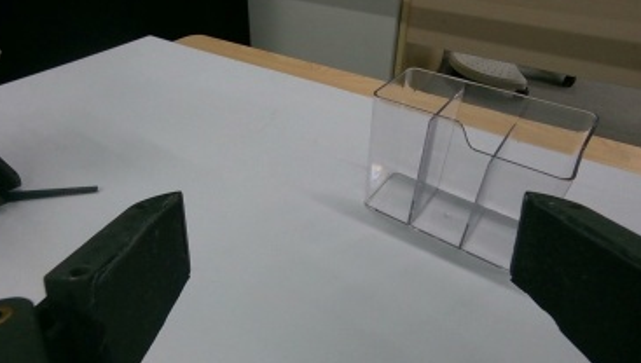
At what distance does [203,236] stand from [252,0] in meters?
1.680

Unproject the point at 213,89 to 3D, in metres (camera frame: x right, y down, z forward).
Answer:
(-0.138, -0.118, 0.489)

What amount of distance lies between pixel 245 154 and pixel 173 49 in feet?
1.089

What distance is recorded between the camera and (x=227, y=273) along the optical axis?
0.261 metres

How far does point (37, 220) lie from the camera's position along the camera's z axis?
0.300 metres

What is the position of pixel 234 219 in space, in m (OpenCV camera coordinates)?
(-0.069, 0.030, 0.304)

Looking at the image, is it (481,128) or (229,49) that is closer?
(481,128)

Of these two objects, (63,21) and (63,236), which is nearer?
(63,236)

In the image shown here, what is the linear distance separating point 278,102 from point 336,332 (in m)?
0.305

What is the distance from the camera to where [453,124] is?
0.230 m

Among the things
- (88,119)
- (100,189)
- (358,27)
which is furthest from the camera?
(358,27)

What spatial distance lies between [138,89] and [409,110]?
1.274ft

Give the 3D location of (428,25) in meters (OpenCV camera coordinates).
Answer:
(0.397, -0.574, 1.399)

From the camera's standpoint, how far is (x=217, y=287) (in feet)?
0.826

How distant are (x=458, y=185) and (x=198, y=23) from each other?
4.982ft

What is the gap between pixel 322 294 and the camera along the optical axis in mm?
249

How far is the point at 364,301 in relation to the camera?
0.245 meters

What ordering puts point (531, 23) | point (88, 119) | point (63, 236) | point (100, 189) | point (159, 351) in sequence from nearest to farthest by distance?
point (159, 351) → point (63, 236) → point (100, 189) → point (88, 119) → point (531, 23)

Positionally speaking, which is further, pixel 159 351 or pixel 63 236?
pixel 63 236

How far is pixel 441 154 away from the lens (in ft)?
0.807

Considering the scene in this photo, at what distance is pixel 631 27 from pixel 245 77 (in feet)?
3.836

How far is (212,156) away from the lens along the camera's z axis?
1.221 ft

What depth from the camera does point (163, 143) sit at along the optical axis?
0.389m
